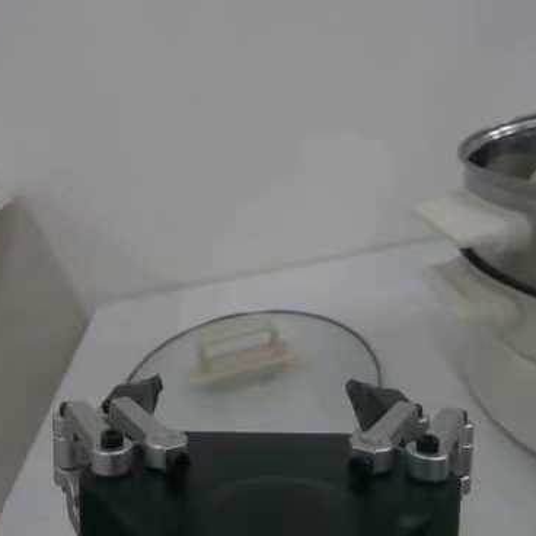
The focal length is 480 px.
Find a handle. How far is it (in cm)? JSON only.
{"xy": [474, 222], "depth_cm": 31.2}
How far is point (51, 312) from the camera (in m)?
0.774
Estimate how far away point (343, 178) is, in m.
0.698
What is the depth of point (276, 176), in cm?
69.3
